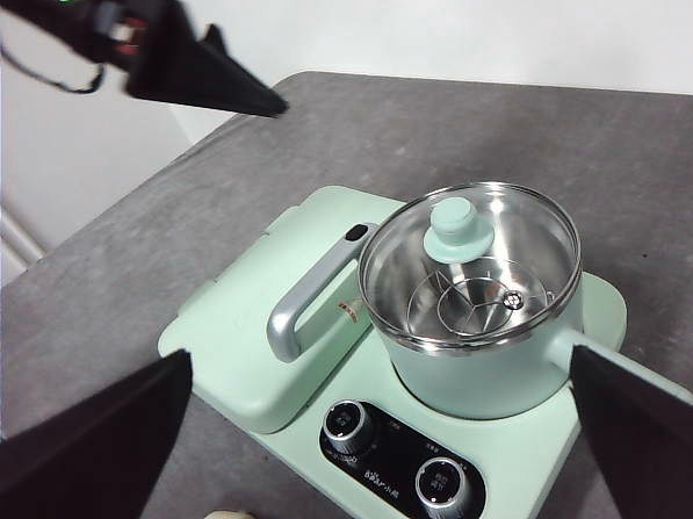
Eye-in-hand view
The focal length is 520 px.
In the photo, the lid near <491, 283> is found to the right of the gripper.
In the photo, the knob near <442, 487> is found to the right of the gripper.
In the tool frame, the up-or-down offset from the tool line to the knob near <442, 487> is 0.191 metres down.
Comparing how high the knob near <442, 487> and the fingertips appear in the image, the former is lower.
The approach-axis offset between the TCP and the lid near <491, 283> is 0.235 metres.
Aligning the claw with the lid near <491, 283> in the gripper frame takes 0.079 metres right and 0.095 metres down.
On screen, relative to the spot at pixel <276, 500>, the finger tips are higher.
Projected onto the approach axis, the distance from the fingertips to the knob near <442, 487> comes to 0.145 metres.
